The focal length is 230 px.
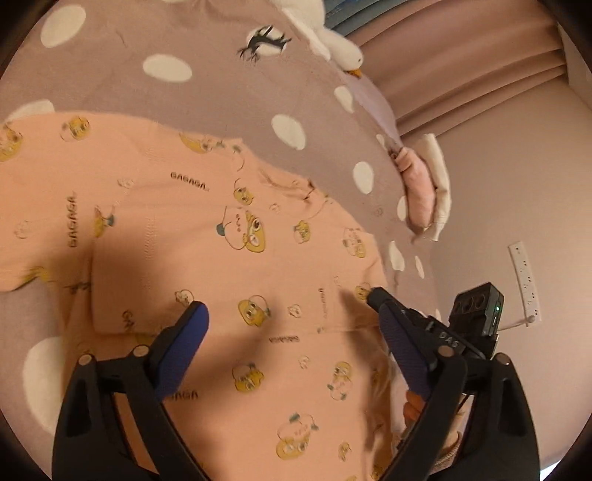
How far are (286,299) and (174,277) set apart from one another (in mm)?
95

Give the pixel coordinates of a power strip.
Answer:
(525, 281)

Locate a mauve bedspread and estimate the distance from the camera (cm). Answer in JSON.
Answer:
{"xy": [207, 96], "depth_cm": 21.1}

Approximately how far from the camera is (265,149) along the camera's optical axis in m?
0.257

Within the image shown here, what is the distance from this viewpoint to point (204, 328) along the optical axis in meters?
0.105

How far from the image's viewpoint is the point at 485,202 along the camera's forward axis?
0.901m

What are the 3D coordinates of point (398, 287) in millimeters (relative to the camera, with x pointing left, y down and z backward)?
(-193, 87, -393)

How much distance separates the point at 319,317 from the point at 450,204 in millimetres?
522

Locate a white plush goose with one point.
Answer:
(333,41)

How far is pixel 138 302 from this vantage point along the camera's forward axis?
0.102 meters

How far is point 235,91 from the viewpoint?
247 mm

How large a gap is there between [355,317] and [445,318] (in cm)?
95.5

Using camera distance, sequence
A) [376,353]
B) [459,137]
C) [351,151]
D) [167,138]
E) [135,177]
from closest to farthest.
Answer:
[135,177] < [167,138] < [376,353] < [351,151] < [459,137]

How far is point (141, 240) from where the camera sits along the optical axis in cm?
11.3

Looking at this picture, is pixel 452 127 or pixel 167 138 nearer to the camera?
pixel 167 138

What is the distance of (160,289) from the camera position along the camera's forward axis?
4.49 inches

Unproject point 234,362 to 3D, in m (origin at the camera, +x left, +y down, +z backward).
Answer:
(0.042, 0.082, -0.135)

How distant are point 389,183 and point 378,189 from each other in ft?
0.171

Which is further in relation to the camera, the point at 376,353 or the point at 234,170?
the point at 376,353

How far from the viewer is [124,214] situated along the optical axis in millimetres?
109

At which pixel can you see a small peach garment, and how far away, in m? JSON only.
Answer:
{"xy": [229, 237], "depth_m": 0.165}
